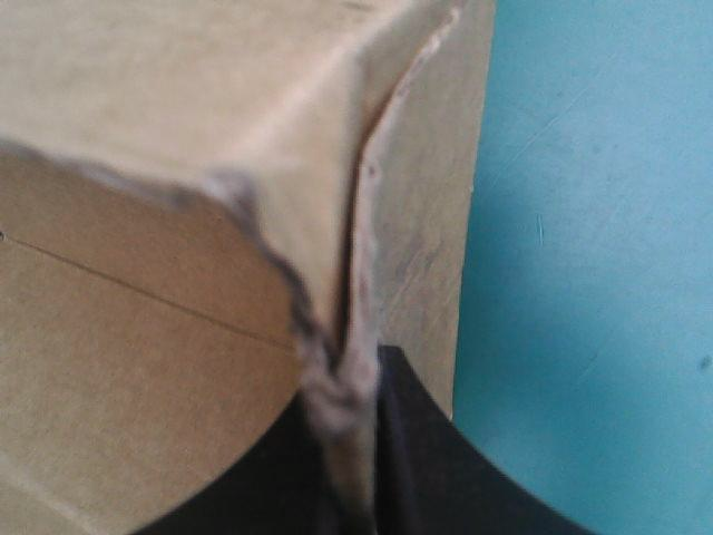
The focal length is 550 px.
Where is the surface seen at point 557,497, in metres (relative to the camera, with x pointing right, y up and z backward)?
(0.080, -0.102, -0.220)

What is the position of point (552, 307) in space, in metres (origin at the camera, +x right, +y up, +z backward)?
(0.081, -0.027, -0.228)

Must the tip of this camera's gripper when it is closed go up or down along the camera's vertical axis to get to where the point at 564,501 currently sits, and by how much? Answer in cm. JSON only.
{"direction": "down", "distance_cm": 7.0}

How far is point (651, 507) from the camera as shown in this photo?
21.0 centimetres

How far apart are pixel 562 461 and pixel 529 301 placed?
0.06 meters

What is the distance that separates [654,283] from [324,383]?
171 millimetres

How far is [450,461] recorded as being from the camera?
0.08 meters

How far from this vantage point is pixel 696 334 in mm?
212

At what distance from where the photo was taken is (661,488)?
0.21 metres

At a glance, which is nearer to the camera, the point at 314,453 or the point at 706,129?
the point at 314,453

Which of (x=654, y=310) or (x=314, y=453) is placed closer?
(x=314, y=453)

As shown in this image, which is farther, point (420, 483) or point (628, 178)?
point (628, 178)

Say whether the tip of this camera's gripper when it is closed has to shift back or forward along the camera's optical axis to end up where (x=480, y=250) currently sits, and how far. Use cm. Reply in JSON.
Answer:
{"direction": "forward", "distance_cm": 11.7}

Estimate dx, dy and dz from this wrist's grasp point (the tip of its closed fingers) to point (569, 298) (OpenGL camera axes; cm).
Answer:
(8.6, 0.9, -10.4)

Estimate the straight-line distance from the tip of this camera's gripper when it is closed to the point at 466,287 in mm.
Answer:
127

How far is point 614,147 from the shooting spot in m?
0.23

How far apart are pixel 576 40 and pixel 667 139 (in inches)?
2.23

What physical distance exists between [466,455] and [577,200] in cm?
17.6

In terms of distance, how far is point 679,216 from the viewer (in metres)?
0.22

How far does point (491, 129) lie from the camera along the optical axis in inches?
9.62

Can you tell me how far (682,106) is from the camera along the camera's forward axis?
0.22 metres

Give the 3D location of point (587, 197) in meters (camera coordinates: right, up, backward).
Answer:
(0.096, 0.018, -0.229)

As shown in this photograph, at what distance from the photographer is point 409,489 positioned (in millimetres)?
69

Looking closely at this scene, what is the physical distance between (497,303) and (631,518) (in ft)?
0.31
